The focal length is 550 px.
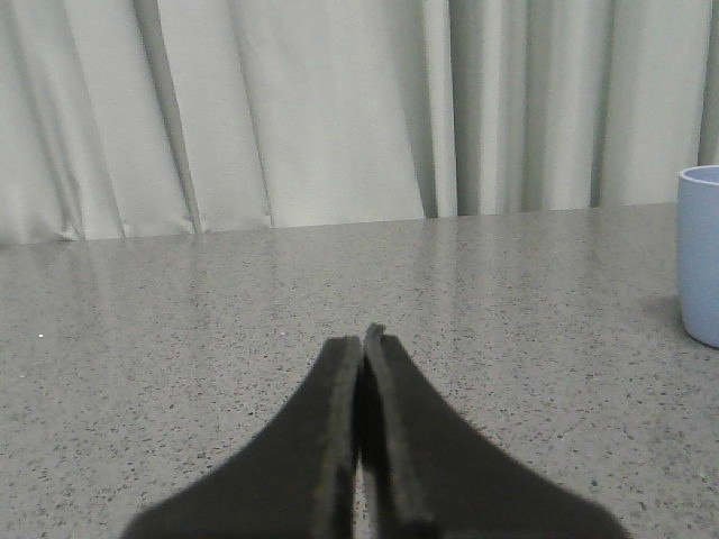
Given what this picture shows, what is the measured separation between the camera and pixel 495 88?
0.665 meters

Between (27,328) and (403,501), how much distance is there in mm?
456

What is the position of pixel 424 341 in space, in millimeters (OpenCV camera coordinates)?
(43, 66, 373)

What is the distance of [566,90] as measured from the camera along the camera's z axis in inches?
26.30

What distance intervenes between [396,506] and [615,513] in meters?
0.199

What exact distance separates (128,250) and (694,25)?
27.71 inches

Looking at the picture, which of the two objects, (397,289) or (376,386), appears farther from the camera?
(397,289)

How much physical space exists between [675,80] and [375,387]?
0.723 m

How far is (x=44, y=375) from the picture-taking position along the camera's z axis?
0.360 m

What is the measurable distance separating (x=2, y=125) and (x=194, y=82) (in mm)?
221

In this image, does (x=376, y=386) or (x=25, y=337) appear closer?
(x=376, y=386)

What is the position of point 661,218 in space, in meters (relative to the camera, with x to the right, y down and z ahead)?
(0.343, -0.030, 0.633)

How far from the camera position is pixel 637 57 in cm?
67.8

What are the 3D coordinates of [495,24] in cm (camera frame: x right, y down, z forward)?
(15.7, -25.6, 64.3)

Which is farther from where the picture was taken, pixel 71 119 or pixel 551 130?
pixel 551 130

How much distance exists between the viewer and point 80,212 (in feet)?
2.193

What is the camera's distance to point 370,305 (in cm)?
43.7

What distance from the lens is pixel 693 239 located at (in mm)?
336

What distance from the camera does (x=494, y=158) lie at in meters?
0.690

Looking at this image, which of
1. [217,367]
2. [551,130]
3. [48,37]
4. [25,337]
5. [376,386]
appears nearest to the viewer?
[376,386]

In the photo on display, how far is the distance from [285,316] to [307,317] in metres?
0.018

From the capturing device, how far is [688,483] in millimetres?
235

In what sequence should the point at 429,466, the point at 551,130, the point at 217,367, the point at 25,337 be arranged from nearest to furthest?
the point at 429,466
the point at 217,367
the point at 25,337
the point at 551,130
